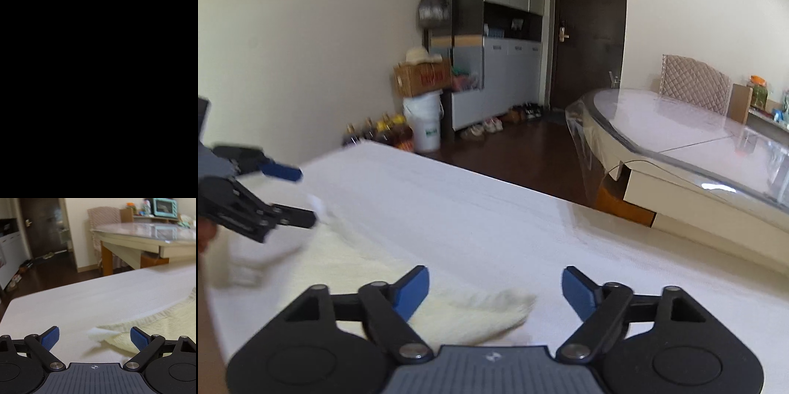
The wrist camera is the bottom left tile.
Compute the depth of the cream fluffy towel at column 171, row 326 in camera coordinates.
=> 18.0cm, roughly.
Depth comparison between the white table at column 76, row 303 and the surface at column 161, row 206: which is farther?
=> The surface at column 161, row 206 is further away.
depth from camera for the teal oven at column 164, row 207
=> Close to 134.4cm.
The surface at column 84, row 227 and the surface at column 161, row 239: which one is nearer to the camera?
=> The nearer one is the surface at column 161, row 239.
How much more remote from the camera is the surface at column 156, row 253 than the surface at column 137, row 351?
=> My estimate is 24.4cm.
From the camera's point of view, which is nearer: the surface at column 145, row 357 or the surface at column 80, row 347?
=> Looks like the surface at column 145, row 357.
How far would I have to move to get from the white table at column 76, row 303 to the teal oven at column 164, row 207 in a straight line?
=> That's roughly 196.1cm.
